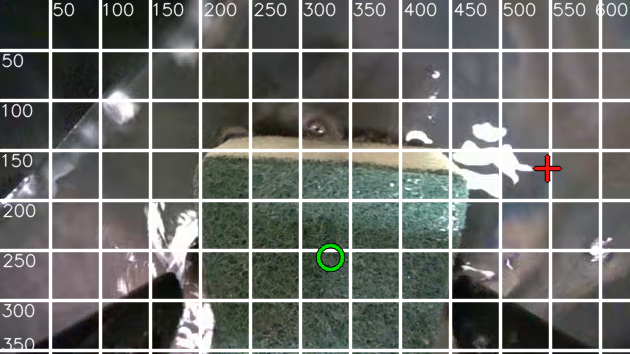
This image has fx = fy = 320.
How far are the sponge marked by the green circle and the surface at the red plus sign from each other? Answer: 7.0 cm
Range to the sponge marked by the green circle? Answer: 7.6 cm
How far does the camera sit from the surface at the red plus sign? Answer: 9.3 cm
